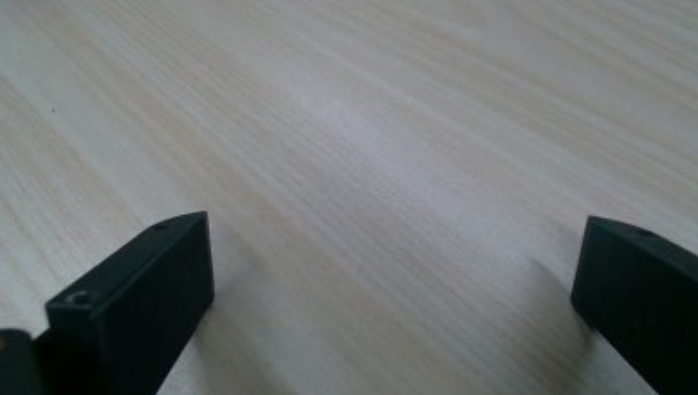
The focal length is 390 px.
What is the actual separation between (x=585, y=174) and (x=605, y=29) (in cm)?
6.7

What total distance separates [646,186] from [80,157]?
16.7 centimetres

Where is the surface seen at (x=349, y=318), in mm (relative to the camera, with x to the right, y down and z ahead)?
(0, 30, 96)

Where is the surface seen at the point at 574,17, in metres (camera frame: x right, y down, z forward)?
(0.085, -0.068, 0.146)

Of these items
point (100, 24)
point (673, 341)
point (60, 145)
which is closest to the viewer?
point (673, 341)

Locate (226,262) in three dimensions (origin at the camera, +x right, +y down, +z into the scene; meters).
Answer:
(-0.032, 0.017, 0.103)

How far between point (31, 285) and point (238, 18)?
0.356 feet

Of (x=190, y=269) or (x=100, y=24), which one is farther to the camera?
(x=100, y=24)

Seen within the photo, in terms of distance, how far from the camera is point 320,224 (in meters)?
0.108

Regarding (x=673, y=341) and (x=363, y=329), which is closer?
(x=673, y=341)

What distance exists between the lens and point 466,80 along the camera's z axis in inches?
5.18

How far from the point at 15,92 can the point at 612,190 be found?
0.624ft

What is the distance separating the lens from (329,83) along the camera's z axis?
131 millimetres

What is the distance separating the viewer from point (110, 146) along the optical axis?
120mm

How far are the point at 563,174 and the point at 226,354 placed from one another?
0.104m

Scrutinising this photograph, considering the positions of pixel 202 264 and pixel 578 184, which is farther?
pixel 578 184

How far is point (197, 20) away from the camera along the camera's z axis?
0.147m

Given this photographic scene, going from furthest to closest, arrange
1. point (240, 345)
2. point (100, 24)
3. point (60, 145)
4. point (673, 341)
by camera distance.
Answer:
point (100, 24) > point (60, 145) > point (240, 345) > point (673, 341)

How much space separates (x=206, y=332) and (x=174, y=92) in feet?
0.262

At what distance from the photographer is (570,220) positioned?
0.107 m

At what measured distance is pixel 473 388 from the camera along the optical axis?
8.8 cm

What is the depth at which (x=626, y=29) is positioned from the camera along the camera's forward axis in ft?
0.467

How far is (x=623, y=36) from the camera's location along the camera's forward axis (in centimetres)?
14.1
